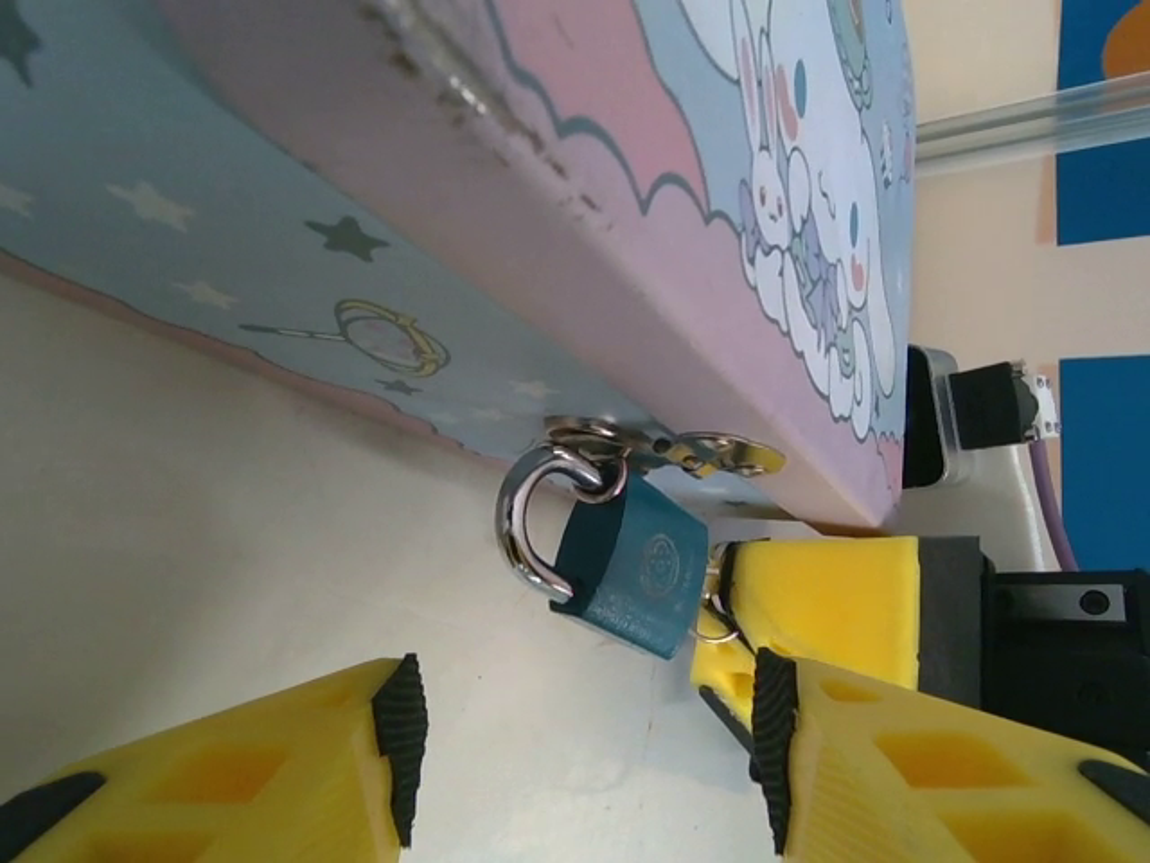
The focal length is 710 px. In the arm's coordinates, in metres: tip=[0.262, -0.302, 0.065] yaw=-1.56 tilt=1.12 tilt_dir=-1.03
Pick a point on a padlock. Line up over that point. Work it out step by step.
Padlock: pixel (628, 563)
Where the gripper would land: (333, 645)
Error right in the image ~ 0.016 m
Error up in the image ~ 0.015 m
Image right, in the arm's axes = (cos(yaw), sin(yaw)) = (cos(-1.56), sin(-1.56)) = (0.011, -1.000)
Image up, in the arm's axes = (-sin(yaw), cos(yaw)) = (1.000, 0.011)
Move = error right * image right + error up * image up = 0.016 * (0.011, -1.000) + 0.015 * (1.000, 0.011) = (0.015, -0.016) m
New position = tip + move = (0.262, -0.302) + (0.015, -0.016) = (0.277, -0.318) m
Length of the move = sqrt(0.015**2 + (-0.016)**2) = 0.022 m
Lined up already (within 0.02 m)? 0.022 >= 0.02, so no
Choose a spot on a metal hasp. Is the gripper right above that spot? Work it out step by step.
Metal hasp: pixel (669, 448)
Where the gripper would land: (333, 645)
Error right in the image ~ 0.014 m
Error up in the image ~ 0.033 m
Image right, in the arm's axes = (cos(yaw), sin(yaw)) = (cos(-1.56), sin(-1.56)) = (0.011, -1.000)
Image up, in the arm's axes = (-sin(yaw), cos(yaw)) = (1.000, 0.011)
Move = error right * image right + error up * image up = 0.014 * (0.011, -1.000) + 0.033 * (1.000, 0.011) = (0.033, -0.014) m
New position = tip + move = (0.262, -0.302) + (0.033, -0.014) = (0.295, -0.316) m
Length of the move = sqrt(0.033**2 + (-0.014)**2) = 0.036 m
Lined up (within 0.02 m)? 0.036 >= 0.02, so no
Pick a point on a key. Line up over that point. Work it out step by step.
Key: pixel (717, 603)
Where the gripper would land: (333, 645)
Error right in the image ~ 0.051 m
Error up in the image ~ 0.002 m
Image right, in the arm's axes = (cos(yaw), sin(yaw)) = (cos(-1.56), sin(-1.56)) = (0.011, -1.000)
Image up, in the arm's axes = (-sin(yaw), cos(yaw)) = (1.000, 0.011)
Move = error right * image right + error up * image up = 0.051 * (0.011, -1.000) + 0.002 * (1.000, 0.011) = (0.003, -0.051) m
New position = tip + move = (0.262, -0.302) + (0.003, -0.051) = (0.265, -0.353) m
Length of the move = sqrt(0.003**2 + (-0.051)**2) = 0.051 m
Lined up already (within 0.02 m)? 0.051 >= 0.02, so no
